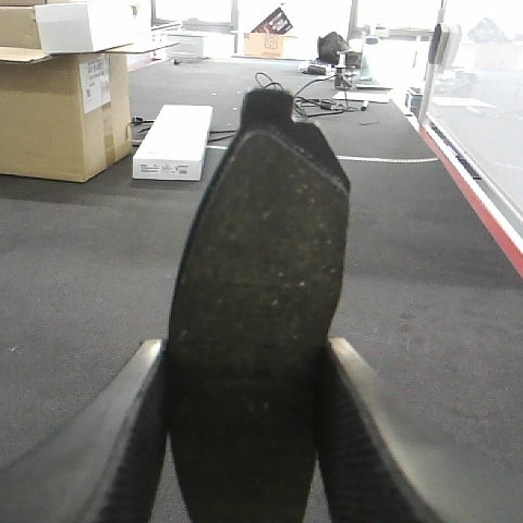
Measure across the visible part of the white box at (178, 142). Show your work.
Physical size ~ 14.2 cm
Endpoints: (143, 141), (206, 143)
Size in the image = sqrt((206 - 143)**2 + (143 - 141)**2) = 63 px
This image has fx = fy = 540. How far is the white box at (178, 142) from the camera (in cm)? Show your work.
Depth = focal length * physical size / size in the image = 540 * 14.2 / 63 = 121.7 cm
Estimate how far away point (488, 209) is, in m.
1.029
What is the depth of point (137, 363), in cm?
11.3
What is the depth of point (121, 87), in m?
1.193
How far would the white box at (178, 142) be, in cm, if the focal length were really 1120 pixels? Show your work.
Depth = focal length * physical size / size in the image = 1120 * 14.2 / 63 = 252.4 cm
